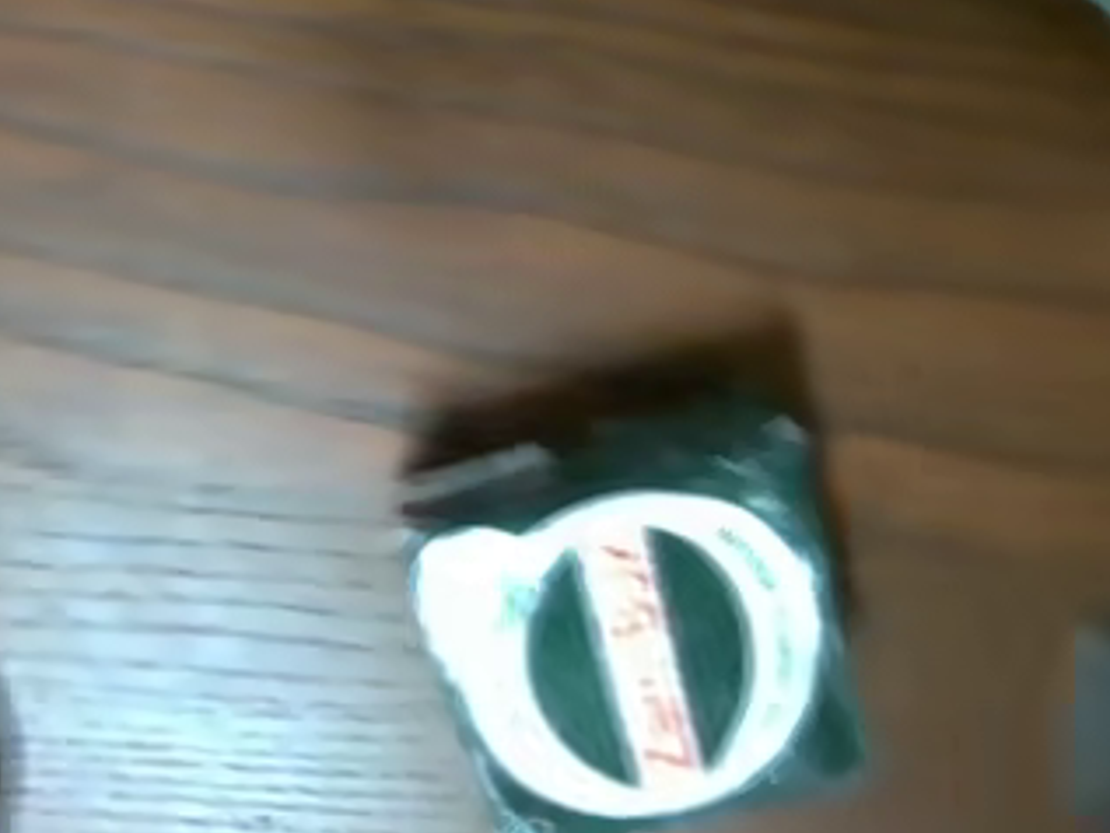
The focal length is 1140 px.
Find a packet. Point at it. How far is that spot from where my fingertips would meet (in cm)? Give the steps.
Where the fingertips would meet: at (502, 738), depth ≈ 9.5 cm
Packet: at (628, 617), depth ≈ 17.4 cm
Ahead = object depth - fingertip depth = 17.4 - 9.5 = 7.9 cm
Right of the fingertips ≈ 1.9 cm
Down from the fingertips ≈ 1.1 cm
Distance = sqrt(ahead^2 + right^2 + down^2) = sqrt(7.9^2 + 1.9^2 + 1.1^2) = 8.2 cm
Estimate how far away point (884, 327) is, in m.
0.19
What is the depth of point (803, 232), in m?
0.19
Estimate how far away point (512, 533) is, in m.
0.17
